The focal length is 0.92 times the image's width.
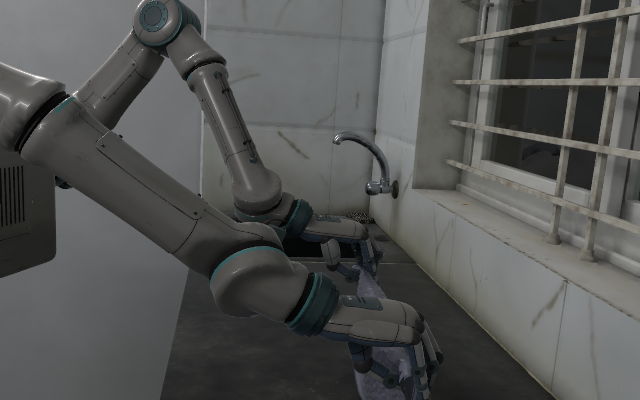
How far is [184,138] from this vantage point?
1995 millimetres

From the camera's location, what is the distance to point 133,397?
2.145 m

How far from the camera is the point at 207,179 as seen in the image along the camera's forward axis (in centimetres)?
202.6

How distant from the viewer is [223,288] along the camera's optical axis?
0.536 meters

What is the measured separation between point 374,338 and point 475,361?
521 millimetres

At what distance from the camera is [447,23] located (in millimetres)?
1575

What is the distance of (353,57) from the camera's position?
79.50 inches

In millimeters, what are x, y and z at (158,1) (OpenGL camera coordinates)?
(-262, 323, -960)

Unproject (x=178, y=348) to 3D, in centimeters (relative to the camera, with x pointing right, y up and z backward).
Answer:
(-23.7, -24.9, -99.0)

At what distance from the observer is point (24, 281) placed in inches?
79.06

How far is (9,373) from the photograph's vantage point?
2.061 m

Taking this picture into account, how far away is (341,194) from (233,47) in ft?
2.048

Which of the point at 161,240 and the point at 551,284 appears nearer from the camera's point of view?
the point at 161,240

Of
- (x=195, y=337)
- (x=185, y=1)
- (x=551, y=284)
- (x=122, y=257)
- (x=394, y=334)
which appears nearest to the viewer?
(x=394, y=334)

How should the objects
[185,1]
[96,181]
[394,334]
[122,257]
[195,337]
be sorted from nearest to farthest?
[96,181] < [394,334] < [195,337] < [185,1] < [122,257]

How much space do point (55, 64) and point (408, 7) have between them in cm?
112.5

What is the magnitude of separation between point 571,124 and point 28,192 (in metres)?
0.925

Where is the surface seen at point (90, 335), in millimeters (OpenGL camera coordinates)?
(-807, -476, -2078)

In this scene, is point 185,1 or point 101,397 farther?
point 101,397

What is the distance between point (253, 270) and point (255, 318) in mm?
629

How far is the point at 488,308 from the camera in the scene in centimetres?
114.6

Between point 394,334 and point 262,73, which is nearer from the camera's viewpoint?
point 394,334

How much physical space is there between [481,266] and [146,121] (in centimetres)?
125.6
